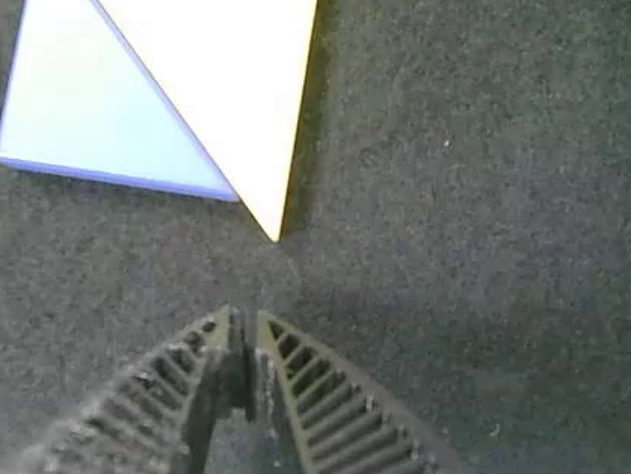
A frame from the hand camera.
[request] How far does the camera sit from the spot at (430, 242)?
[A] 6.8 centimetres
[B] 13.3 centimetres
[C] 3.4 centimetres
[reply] B
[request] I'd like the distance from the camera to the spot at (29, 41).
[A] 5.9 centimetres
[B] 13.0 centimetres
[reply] B
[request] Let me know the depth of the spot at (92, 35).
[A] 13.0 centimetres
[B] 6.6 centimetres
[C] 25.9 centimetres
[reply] A
